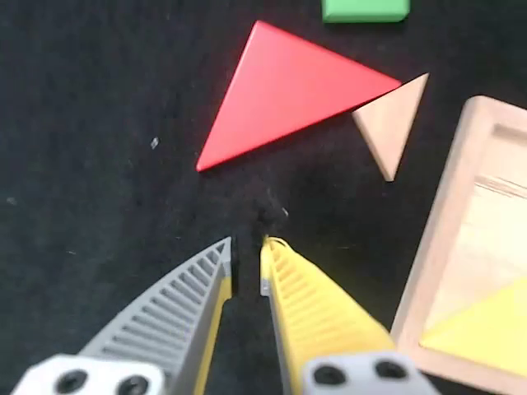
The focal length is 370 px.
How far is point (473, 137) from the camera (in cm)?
16.7
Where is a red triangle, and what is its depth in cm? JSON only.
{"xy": [288, 95], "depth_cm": 15.5}
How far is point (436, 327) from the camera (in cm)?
16.6
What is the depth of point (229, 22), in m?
0.163
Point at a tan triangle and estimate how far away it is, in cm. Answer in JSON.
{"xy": [392, 123], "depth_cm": 15.8}
